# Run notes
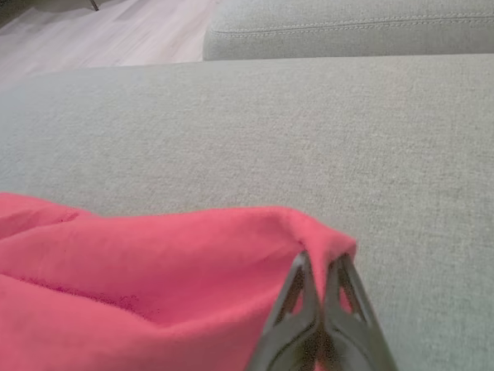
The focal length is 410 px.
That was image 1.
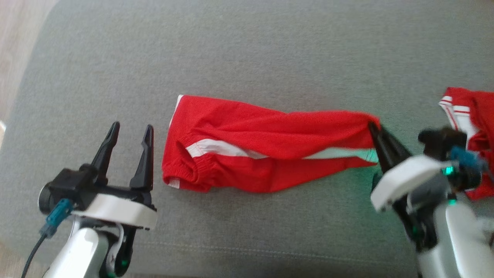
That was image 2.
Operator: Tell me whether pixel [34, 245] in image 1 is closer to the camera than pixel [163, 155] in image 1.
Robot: Yes
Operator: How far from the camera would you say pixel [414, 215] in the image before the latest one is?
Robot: 214mm from the camera.
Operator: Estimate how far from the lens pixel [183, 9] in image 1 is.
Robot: Its depth is about 1810mm.
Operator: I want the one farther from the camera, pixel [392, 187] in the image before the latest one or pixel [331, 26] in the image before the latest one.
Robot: Pixel [331, 26] in the image before the latest one sits farther back.
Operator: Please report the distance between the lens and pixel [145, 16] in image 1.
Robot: Roughly 1867mm.
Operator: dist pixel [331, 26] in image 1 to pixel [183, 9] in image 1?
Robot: 1412mm or so.
